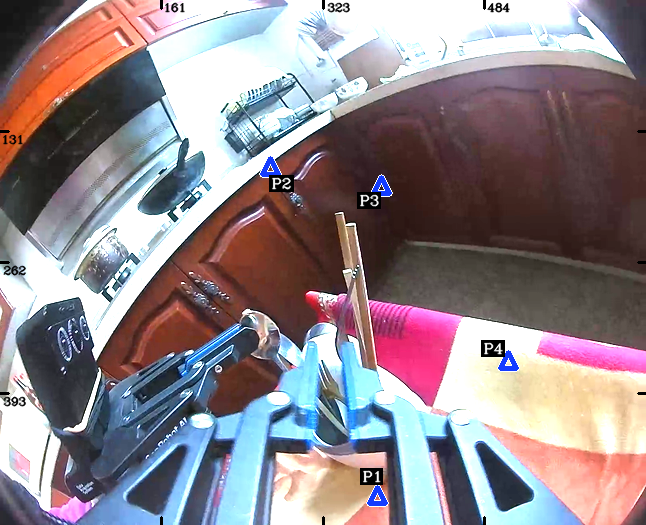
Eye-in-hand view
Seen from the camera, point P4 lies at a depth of 18.8 centimetres.
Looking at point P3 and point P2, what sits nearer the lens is point P2.
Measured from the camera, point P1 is 20.0 centimetres away.
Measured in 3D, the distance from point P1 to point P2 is 83.9 centimetres.
